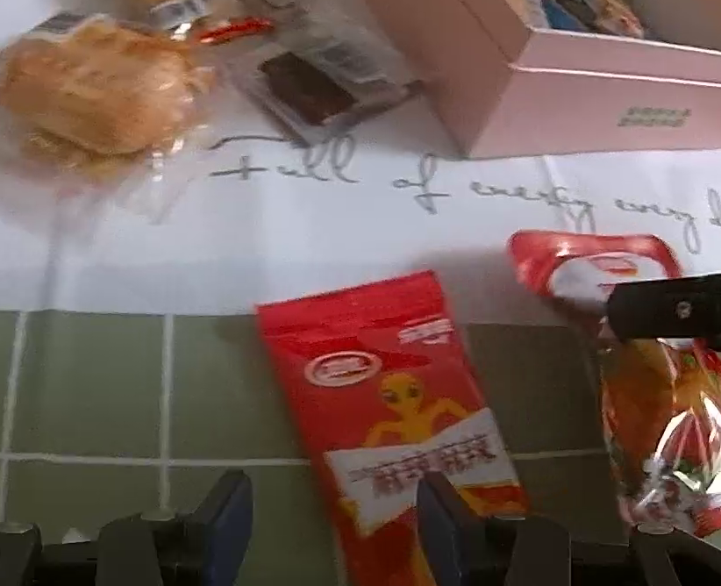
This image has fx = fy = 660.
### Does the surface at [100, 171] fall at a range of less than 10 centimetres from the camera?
No

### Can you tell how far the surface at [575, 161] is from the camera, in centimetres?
I'd say 29 centimetres.

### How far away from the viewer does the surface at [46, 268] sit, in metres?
The surface at [46, 268] sits about 0.20 metres away.

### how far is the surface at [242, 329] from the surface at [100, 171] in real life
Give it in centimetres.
Roughly 8 centimetres in a straight line.

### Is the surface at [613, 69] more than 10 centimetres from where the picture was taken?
Yes

